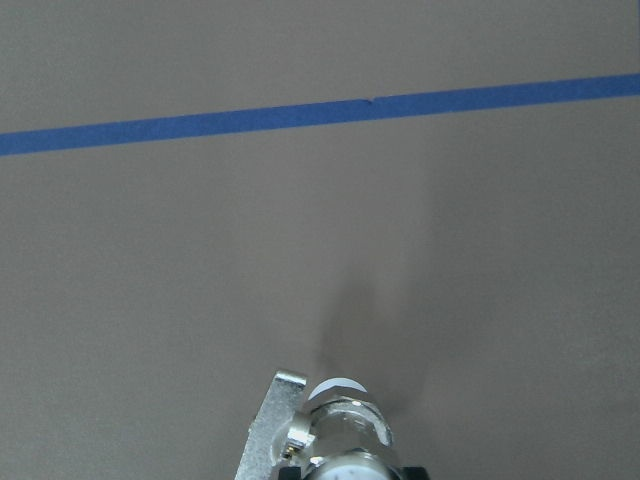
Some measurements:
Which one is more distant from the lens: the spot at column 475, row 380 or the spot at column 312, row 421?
spot at column 475, row 380

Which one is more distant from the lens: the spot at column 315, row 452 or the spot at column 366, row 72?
spot at column 366, row 72

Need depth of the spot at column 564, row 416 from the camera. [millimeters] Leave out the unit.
238

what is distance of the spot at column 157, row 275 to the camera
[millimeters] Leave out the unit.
223

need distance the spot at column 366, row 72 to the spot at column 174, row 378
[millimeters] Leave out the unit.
174

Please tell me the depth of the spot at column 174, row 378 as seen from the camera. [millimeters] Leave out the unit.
229

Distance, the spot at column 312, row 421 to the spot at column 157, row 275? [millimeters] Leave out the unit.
101

